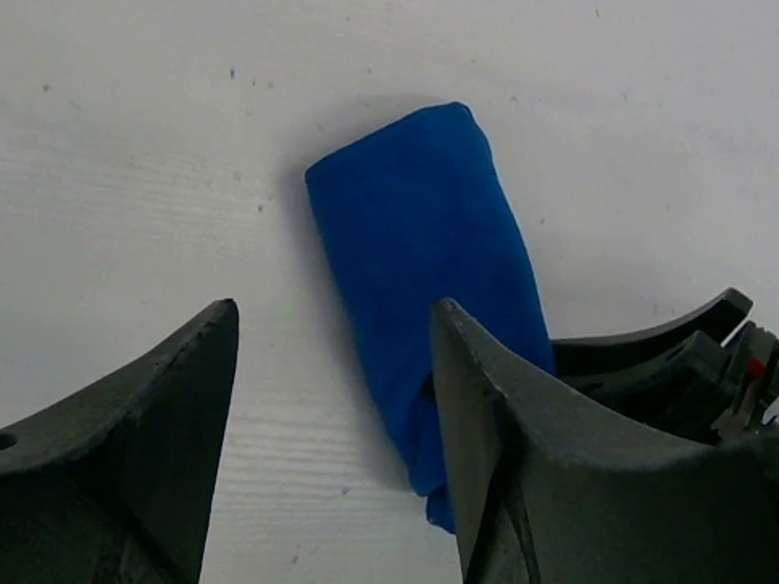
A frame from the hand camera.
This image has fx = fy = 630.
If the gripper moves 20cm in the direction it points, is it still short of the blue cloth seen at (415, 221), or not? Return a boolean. False
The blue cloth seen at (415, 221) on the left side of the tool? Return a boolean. False
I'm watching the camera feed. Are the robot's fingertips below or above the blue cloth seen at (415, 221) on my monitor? Below
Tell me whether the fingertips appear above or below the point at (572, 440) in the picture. Above
